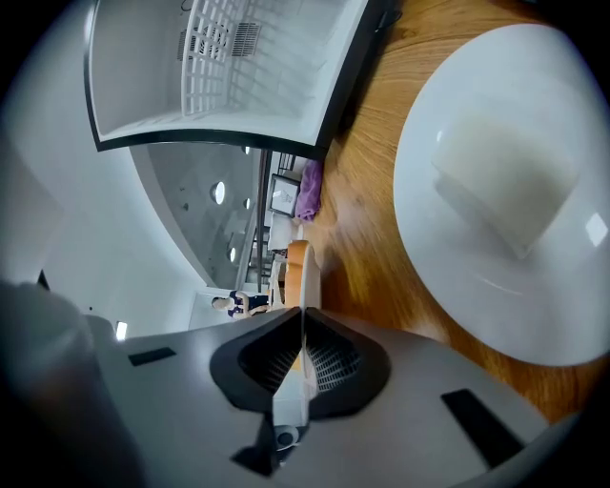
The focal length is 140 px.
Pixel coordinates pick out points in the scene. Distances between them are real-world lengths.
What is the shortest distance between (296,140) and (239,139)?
7.9cm

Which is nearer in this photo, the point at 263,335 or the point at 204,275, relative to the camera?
the point at 263,335

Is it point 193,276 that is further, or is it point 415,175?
point 193,276

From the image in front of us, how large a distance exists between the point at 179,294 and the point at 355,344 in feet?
12.270

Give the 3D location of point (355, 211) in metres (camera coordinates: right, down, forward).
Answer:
(0.057, -0.033, 0.159)

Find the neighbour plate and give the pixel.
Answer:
[457,315]

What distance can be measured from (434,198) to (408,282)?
2.20 inches

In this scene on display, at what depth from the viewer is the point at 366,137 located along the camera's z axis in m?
0.144

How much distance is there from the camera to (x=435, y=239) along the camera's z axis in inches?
2.50

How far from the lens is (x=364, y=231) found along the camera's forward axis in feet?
0.455

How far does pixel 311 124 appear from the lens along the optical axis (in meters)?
0.173

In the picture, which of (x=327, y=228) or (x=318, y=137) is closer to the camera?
(x=318, y=137)

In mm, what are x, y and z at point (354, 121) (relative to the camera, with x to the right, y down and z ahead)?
(72, -175, 172)

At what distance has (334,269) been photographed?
191mm

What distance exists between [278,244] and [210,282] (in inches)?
140.14

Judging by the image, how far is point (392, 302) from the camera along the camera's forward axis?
0.092 m

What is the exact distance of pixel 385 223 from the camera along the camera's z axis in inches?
4.39

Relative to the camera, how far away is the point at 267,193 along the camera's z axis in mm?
1219
